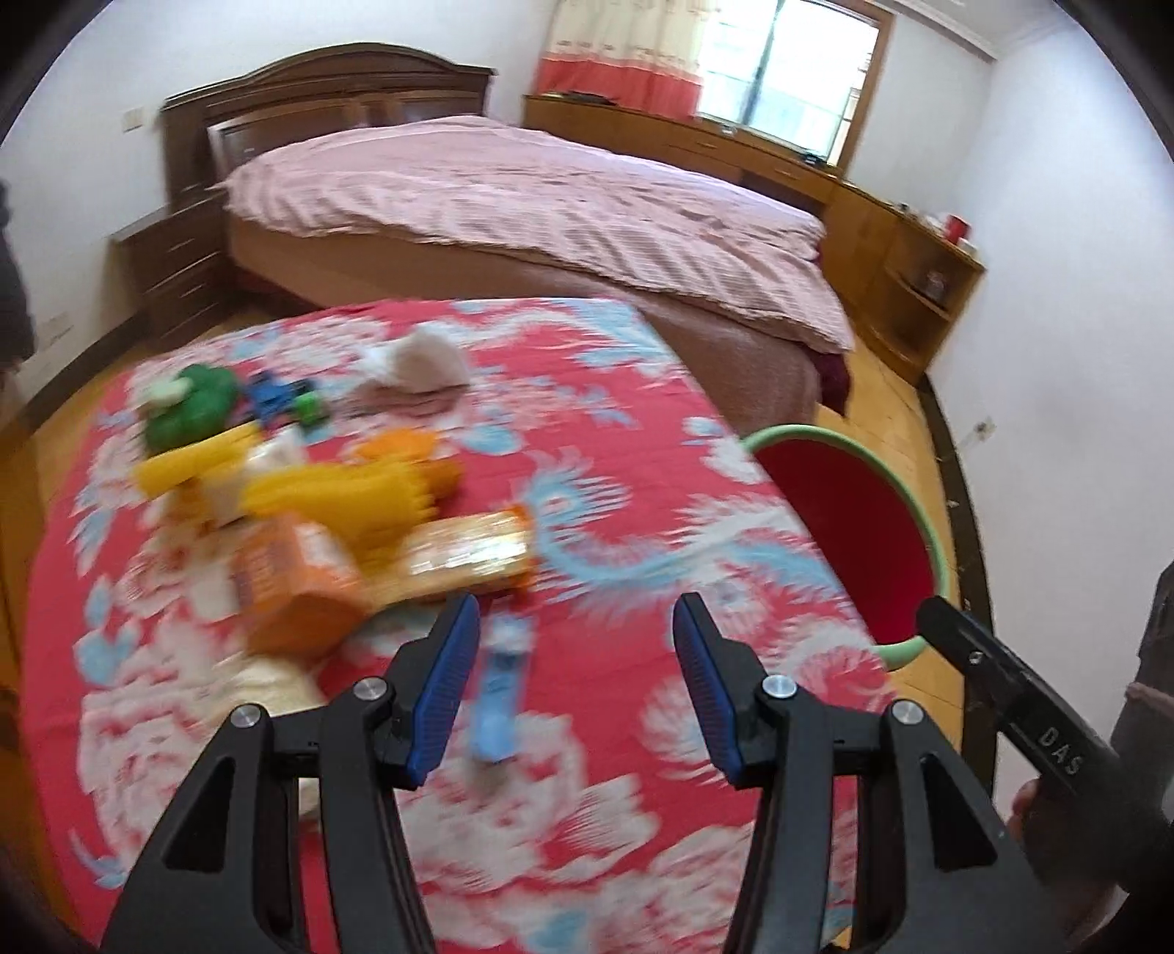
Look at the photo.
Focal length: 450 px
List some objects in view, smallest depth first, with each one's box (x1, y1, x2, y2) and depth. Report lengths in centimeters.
- orange snack package: [232, 513, 373, 661], 14.0 cm
- yellow plush toy: [241, 457, 437, 567], 18.6 cm
- small blue toy: [244, 371, 316, 429], 26.7 cm
- white cloth: [360, 327, 471, 395], 28.0 cm
- red green plastic basin: [743, 425, 948, 670], 39.4 cm
- brown wooden nightstand: [821, 183, 985, 385], 179.1 cm

